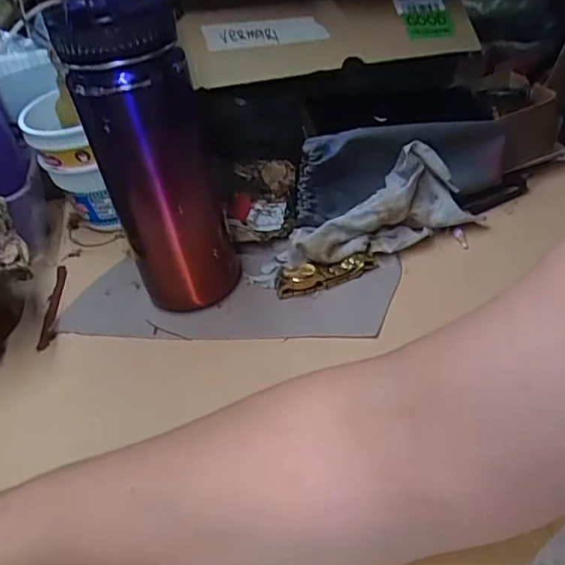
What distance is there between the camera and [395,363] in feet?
0.83

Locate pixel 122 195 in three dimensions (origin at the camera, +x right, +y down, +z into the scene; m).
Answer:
(-0.107, -0.059, 0.387)

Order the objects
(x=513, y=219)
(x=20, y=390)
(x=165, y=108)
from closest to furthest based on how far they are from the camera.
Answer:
(x=165, y=108) → (x=20, y=390) → (x=513, y=219)

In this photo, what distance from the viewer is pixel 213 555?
0.24 m

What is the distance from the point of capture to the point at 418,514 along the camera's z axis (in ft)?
0.73

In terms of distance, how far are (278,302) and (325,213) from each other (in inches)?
3.14

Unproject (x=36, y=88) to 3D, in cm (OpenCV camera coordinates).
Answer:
(-21.6, -17.1, 50.8)

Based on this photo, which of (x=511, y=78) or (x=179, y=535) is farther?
(x=511, y=78)

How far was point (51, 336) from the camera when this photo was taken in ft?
1.42

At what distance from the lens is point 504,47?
85.09 inches

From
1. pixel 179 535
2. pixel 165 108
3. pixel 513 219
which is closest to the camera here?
pixel 179 535

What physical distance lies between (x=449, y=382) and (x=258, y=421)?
3.33 inches

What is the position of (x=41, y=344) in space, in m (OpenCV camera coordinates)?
(-0.175, 0.045, 0.425)

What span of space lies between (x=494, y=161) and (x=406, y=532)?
33.8cm

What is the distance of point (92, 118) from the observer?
344 millimetres

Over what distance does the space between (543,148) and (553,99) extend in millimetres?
43

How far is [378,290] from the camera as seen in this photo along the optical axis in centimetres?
43.0

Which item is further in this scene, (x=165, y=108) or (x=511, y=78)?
(x=511, y=78)

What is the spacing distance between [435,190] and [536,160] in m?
0.11

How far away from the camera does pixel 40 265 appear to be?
50.8 cm

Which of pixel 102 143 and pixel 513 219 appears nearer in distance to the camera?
pixel 102 143

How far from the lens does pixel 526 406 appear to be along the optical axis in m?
0.20

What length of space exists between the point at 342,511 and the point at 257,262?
10.71 inches
